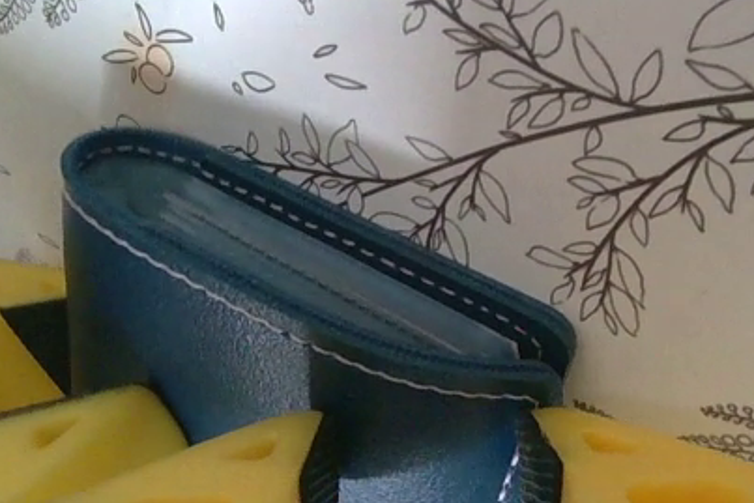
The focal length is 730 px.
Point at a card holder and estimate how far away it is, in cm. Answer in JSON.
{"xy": [225, 288], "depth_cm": 9.2}
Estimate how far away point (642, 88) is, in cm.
7.3
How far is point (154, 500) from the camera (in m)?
0.070
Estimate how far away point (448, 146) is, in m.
0.087
